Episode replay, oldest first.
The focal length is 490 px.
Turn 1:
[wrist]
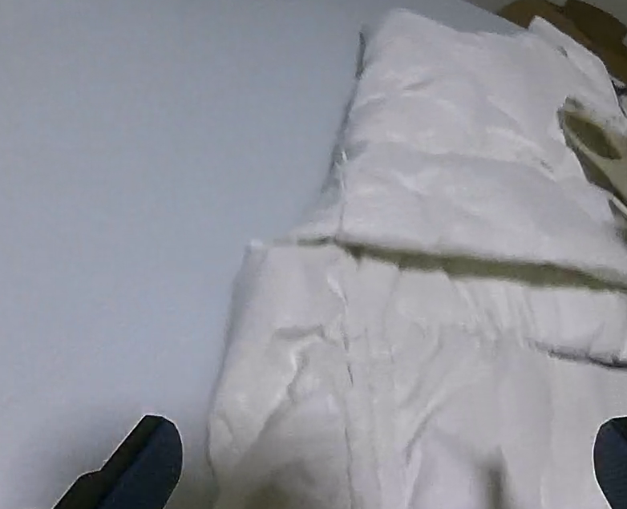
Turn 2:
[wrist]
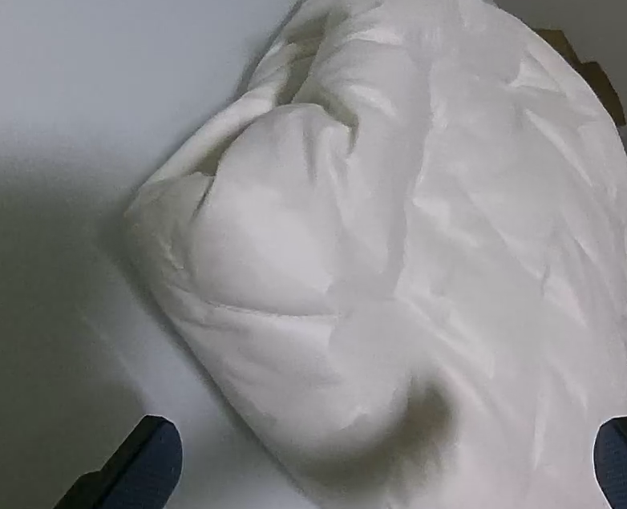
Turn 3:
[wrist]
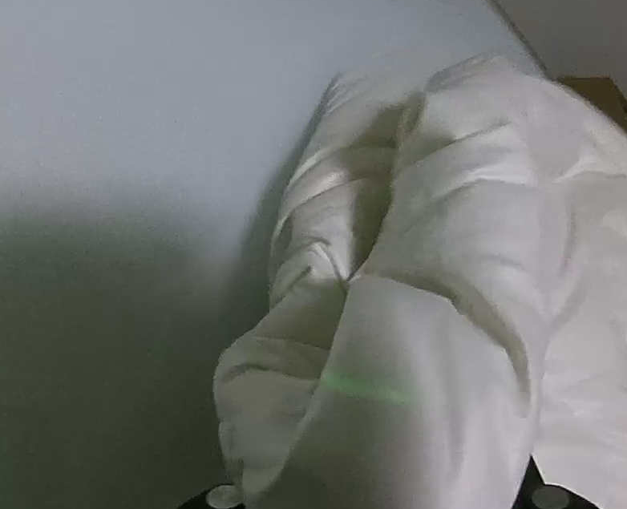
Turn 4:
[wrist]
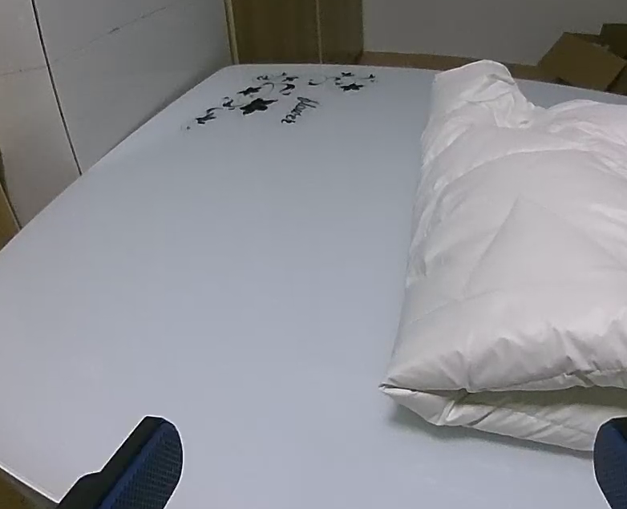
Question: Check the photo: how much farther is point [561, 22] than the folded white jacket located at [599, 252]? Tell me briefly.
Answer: 1348 millimetres behind.

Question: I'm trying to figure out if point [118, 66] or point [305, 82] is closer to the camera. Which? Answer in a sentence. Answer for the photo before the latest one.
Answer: Point [118, 66] is nearer.

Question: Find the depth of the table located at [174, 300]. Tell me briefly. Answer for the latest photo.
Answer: Estimated at 446 millimetres.

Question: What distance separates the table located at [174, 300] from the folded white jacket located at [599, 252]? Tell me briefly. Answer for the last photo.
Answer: Roughly 355 millimetres in a straight line.

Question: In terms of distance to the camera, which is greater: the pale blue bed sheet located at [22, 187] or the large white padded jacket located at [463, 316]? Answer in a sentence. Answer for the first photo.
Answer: It would be the pale blue bed sheet.

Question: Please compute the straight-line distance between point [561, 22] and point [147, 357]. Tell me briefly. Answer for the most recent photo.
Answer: Close to 1931 millimetres.

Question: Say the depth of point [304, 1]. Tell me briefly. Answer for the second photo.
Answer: Close to 232 millimetres.

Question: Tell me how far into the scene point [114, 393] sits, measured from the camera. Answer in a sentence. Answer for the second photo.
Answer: Its depth is about 132 millimetres.

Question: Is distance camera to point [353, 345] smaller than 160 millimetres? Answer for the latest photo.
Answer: no

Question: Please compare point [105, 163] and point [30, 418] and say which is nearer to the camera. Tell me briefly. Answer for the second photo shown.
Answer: Point [30, 418], by the look of it.

